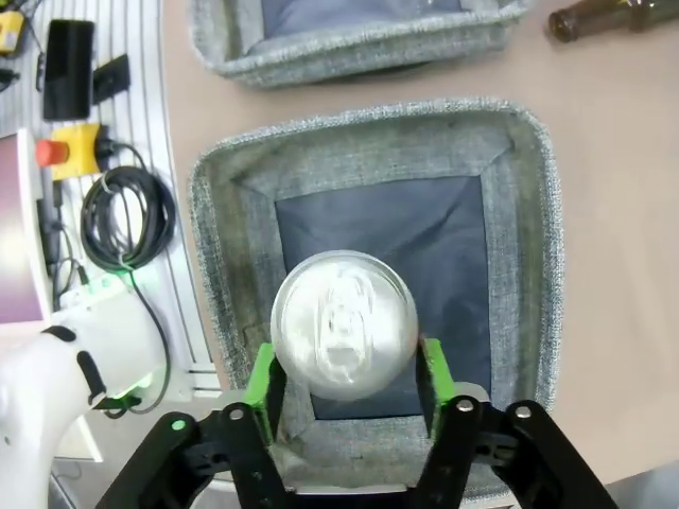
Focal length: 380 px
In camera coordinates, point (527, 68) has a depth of 255 millimetres.
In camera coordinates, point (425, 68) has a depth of 269 millimetres.
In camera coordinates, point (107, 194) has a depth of 472 millimetres.
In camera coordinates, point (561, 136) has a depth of 262 millimetres.
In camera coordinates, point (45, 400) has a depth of 295 millimetres.
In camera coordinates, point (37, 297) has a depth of 492 millimetres.
